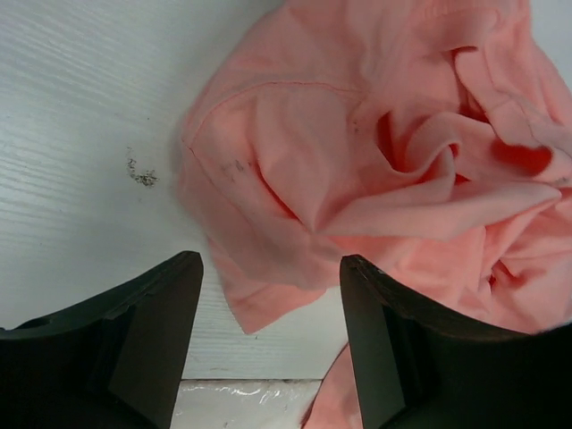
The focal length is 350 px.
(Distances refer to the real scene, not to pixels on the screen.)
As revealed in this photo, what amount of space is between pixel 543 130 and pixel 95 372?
27.4 centimetres

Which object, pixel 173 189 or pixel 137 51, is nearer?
pixel 137 51

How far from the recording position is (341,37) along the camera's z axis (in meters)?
0.180

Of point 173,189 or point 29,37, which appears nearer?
point 29,37

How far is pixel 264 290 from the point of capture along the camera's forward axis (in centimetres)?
23.4

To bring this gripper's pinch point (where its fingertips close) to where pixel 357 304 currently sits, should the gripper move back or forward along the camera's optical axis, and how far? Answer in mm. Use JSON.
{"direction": "back", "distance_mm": 31}

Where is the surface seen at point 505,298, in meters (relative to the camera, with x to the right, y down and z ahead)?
(0.179, 0.064, 0.278)

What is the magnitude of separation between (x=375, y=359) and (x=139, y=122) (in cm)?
14.7

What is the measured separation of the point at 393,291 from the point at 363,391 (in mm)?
37

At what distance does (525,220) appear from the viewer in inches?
9.06

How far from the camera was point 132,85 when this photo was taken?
0.526ft

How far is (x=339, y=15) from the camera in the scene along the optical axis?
0.175m

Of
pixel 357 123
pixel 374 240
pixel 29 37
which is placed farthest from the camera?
pixel 357 123

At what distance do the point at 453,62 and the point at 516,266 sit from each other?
0.158 meters

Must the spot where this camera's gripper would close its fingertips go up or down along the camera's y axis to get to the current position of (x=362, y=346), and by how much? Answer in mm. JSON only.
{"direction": "down", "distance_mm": 23}

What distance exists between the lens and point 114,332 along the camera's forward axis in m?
0.075

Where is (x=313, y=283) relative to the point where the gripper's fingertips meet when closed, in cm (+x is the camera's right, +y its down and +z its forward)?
(2.0, 1.4, 1.9)

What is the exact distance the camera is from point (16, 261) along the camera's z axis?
172 mm

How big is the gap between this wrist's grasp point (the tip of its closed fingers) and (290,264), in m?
0.017

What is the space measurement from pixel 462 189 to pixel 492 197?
16mm

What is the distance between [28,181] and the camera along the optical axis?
0.525ft

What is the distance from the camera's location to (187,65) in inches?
6.53

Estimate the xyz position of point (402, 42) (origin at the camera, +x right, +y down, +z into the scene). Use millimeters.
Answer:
(68, -100, 195)

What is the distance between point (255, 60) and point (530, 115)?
0.609ft

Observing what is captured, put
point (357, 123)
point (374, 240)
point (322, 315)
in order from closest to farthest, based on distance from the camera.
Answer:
point (374, 240) < point (357, 123) < point (322, 315)

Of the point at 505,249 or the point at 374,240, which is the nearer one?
the point at 374,240

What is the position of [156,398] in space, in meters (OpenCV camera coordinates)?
(-0.036, 0.051, 0.099)
